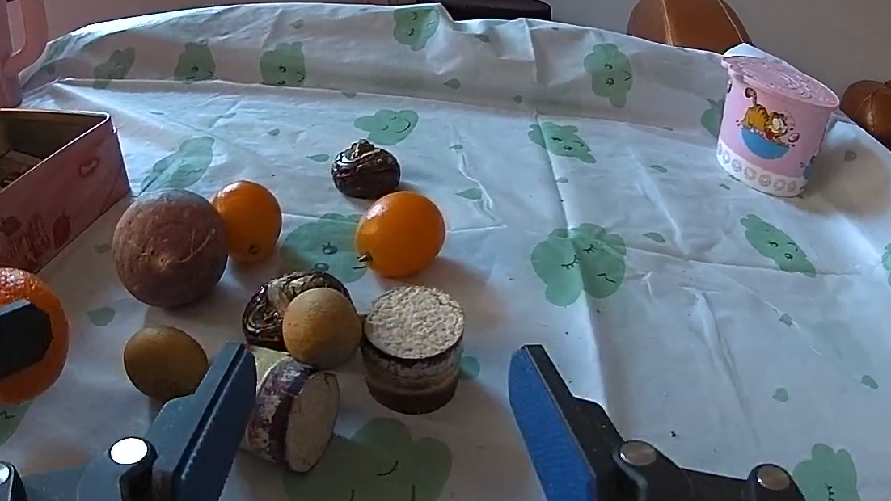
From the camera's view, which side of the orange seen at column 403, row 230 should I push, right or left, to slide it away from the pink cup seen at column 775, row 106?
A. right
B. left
A
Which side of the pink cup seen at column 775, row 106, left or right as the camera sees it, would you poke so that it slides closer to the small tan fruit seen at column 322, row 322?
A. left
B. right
B
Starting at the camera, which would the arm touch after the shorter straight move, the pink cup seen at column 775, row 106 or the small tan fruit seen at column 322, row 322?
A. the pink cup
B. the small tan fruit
B
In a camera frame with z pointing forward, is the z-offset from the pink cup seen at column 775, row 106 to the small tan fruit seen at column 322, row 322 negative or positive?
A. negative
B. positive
A
